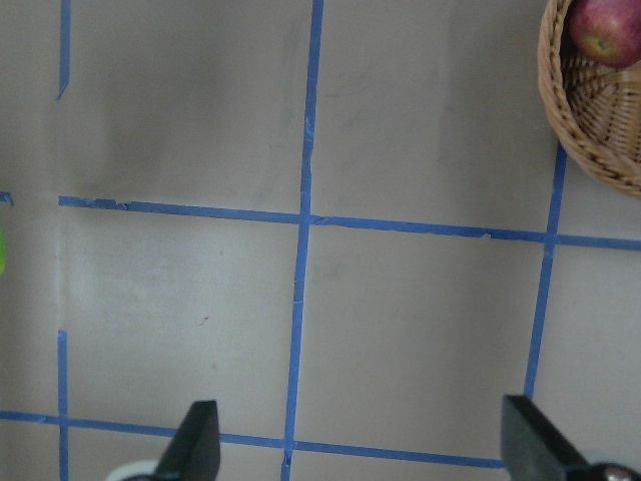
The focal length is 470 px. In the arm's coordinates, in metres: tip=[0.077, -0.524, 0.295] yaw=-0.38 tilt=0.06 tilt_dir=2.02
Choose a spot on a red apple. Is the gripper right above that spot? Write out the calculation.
Red apple: at (604, 25)
Where the gripper would land: (348, 276)
Offset right in the image ≈ 0.193 m
Offset up in the image ≈ 0.200 m
Image right, in the arm's axes = (cos(yaw), sin(yaw)) = (cos(-0.38), sin(-0.38)) = (0.929, -0.371)
Image up, in the arm's axes = (-sin(yaw), cos(yaw)) = (0.371, 0.929)
Move = offset right × image right + offset up × image up = 0.193 × (0.929, -0.371) + 0.200 × (0.371, 0.929) = (0.253, 0.114) m
Target = tip + move = (0.077, -0.524) + (0.253, 0.114) = (0.330, -0.410) m
Length of the move = √(0.253² + 0.114²) = 0.277 m
Lined up (within 0.02 m)? 0.277 ≥ 0.02, so no
